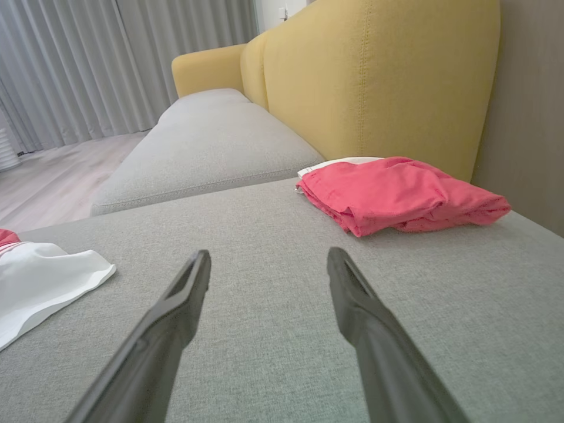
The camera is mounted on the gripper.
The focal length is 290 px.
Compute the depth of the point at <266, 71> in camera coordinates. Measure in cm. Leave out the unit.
145.8
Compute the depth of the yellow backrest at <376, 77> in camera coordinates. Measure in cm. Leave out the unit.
56.6
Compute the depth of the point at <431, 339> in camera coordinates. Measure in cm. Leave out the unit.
18.9
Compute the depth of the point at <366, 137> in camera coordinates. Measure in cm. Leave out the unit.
61.9
